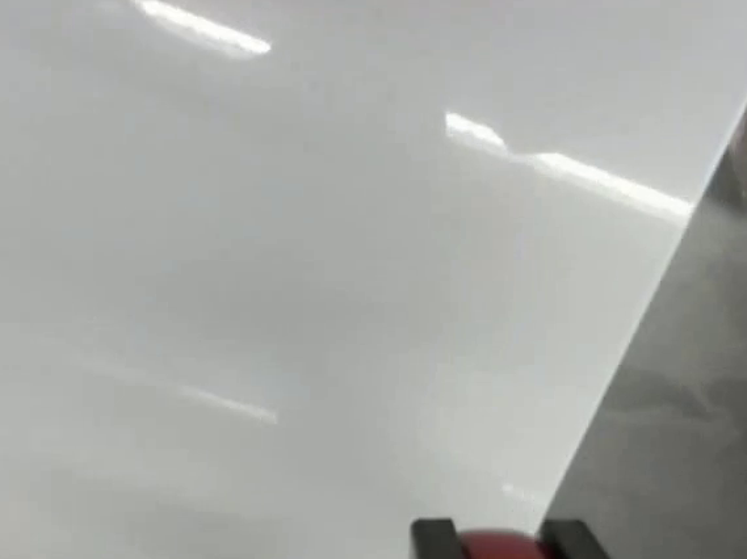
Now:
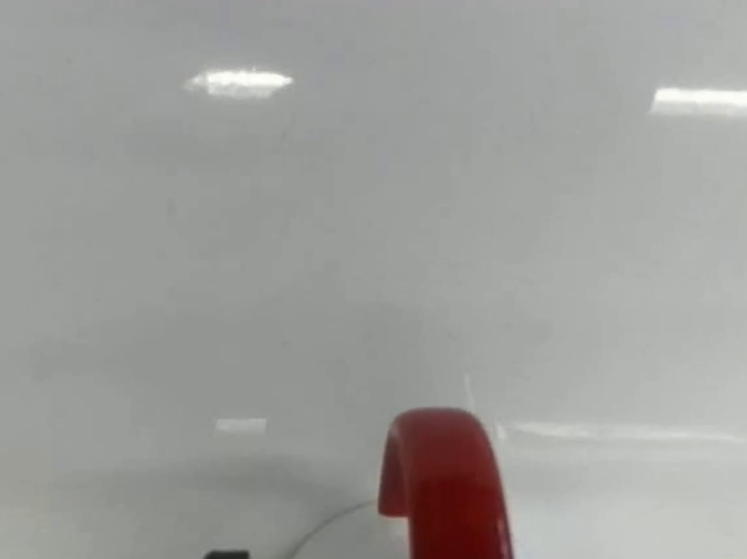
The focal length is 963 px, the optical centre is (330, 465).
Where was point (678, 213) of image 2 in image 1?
[257, 258]
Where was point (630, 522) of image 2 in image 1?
[182, 525]
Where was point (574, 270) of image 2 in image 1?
[157, 282]
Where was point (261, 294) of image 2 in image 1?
out of view
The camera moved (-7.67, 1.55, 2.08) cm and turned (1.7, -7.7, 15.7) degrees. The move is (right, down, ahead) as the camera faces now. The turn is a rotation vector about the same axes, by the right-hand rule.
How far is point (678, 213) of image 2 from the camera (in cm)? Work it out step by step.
Match in image 1: (257, 258)
Lens distortion: small
With the camera's turn undone = (257, 258) rotated by (-1.7, 7.7, -15.7) degrees = (336, 298)
Disparity in x = 336 − 678 = -342 px
Pixels from centre = 336 − 330 = 6 px
Depth = (focal length × move right − pixels from centre × move ahead) / disparity = (963 × (-7.67) − 6 × 2.08) / (-342) = (-7386.21 − 12.48) / (-342) = -7398.69 / (-342) = 21.6 cm
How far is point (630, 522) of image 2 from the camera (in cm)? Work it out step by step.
Match in image 1: (182, 525)
Lens distortion: small
With the camera's turn undone = (182, 525) rotated by (-1.7, 7.7, -15.7) degrees = (336, 573)
Disparity in x = 336 − 630 = -294 px
Pixels from centre = 336 − 330 = 6 px
Depth = (focal length × move right − pixels from centre × move ahead) / disparity = (963 × (-7.67) − 6 × 2.08) / (-294) = (-7386.21 − 12.48) / (-294) = -7398.69 / (-294) = 25.2 cm
